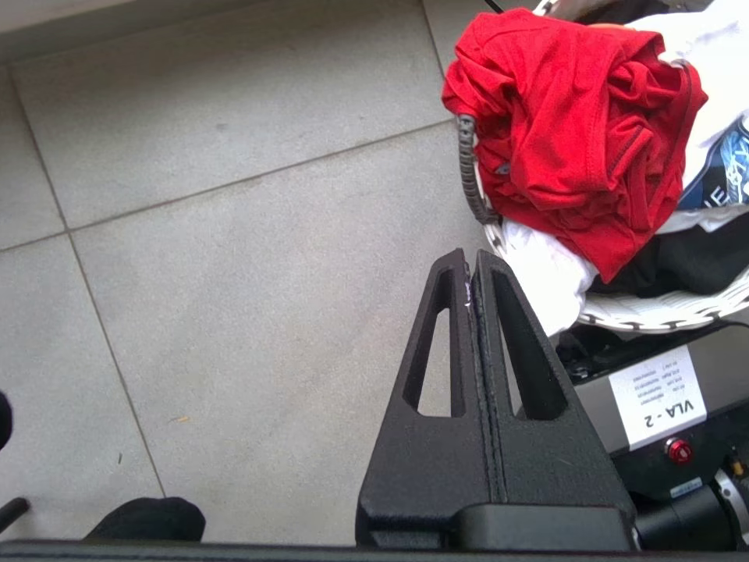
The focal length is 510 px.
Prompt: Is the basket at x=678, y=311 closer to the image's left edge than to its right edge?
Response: No.

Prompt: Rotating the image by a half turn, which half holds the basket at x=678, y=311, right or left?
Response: Left.

